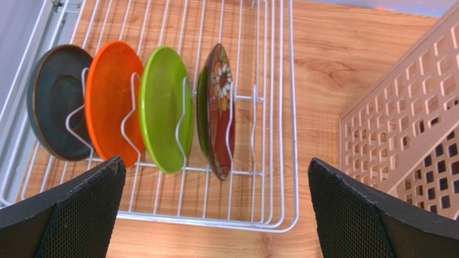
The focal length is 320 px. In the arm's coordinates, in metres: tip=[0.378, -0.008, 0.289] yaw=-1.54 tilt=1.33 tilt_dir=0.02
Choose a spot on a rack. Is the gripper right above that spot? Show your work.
Rack: at (142, 13)
Where the gripper would land: (203, 235)
Gap right in the image ≈ -0.114 m
Gap up in the image ≈ 0.350 m
Image right, in the arm's axes = (cos(yaw), sin(yaw)) = (cos(-1.54), sin(-1.54)) = (0.031, -1.000)
Image up, in the arm's axes = (-sin(yaw), cos(yaw)) = (1.000, 0.031)
Move = gap right × image right + gap up × image up = -0.114 × (0.031, -1.000) + 0.350 × (1.000, 0.031) = (0.346, 0.125) m
Goal = tip + move = (0.378, -0.008) + (0.346, 0.125) = (0.724, 0.117) m
Distance to move = √(0.346² + 0.125²) = 0.368 m
Lined up (within 0.02 m)? 0.368 ≥ 0.02, so no
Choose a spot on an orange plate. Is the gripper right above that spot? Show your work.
Orange plate: at (116, 61)
Where the gripper would land: (203, 235)
Gap right in the image ≈ -0.107 m
Gap up in the image ≈ 0.170 m
Image right, in the arm's axes = (cos(yaw), sin(yaw)) = (cos(-1.54), sin(-1.54)) = (0.031, -1.000)
Image up, in the arm's axes = (-sin(yaw), cos(yaw)) = (1.000, 0.031)
Move = gap right × image right + gap up × image up = -0.107 × (0.031, -1.000) + 0.170 × (1.000, 0.031) = (0.167, 0.112) m
Goal = tip + move = (0.378, -0.008) + (0.167, 0.112) = (0.545, 0.104) m
Distance to move = √(0.167² + 0.112²) = 0.201 m
Lined up (within 0.02 m)? 0.201 ≥ 0.02, so no
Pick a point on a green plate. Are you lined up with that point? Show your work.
Green plate: at (162, 94)
Where the gripper would land: (203, 235)
Gap right in the image ≈ -0.053 m
Gap up in the image ≈ 0.134 m
Image right, in the arm's axes = (cos(yaw), sin(yaw)) = (cos(-1.54), sin(-1.54)) = (0.031, -1.000)
Image up, in the arm's axes = (-sin(yaw), cos(yaw)) = (1.000, 0.031)
Move = gap right × image right + gap up × image up = -0.053 × (0.031, -1.000) + 0.134 × (1.000, 0.031) = (0.132, 0.057) m
Goal = tip + move = (0.378, -0.008) + (0.132, 0.057) = (0.510, 0.049) m
Distance to move = √(0.132² + 0.057²) = 0.144 m
Lined up (within 0.02 m)? 0.144 ≥ 0.02, so no
